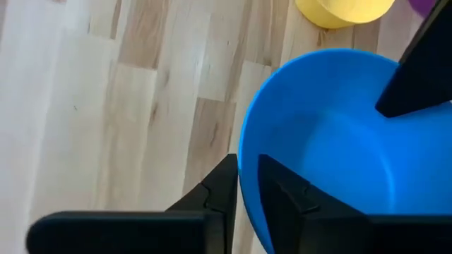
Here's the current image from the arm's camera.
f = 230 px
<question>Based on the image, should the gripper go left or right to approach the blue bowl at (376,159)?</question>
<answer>right</answer>
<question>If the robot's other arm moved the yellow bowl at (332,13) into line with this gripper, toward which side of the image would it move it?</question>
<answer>left</answer>
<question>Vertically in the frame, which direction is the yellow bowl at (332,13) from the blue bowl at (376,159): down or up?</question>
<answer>up</answer>
